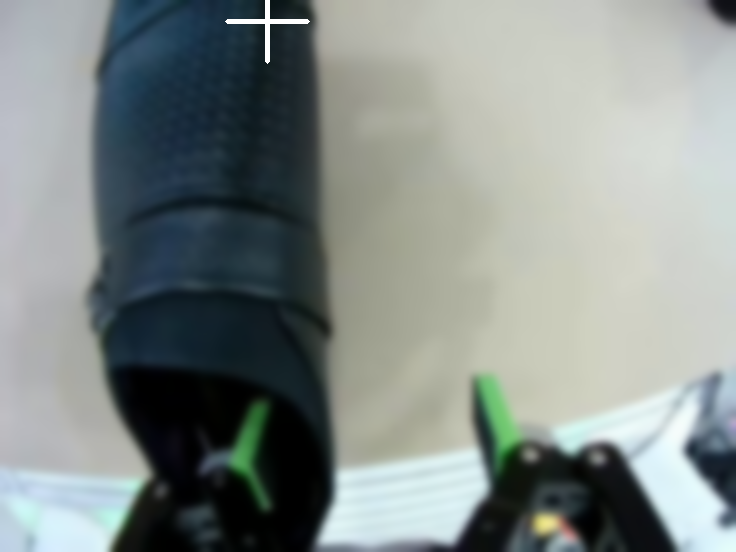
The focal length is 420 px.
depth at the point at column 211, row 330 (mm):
92
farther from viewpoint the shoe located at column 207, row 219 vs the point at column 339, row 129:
point at column 339, row 129
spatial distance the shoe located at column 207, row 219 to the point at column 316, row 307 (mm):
39
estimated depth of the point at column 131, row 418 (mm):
107
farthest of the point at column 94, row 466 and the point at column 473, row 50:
point at column 94, row 466
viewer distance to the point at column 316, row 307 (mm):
117
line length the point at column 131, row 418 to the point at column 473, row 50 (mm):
193
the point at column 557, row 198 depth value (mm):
194
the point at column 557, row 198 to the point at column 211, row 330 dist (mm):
175
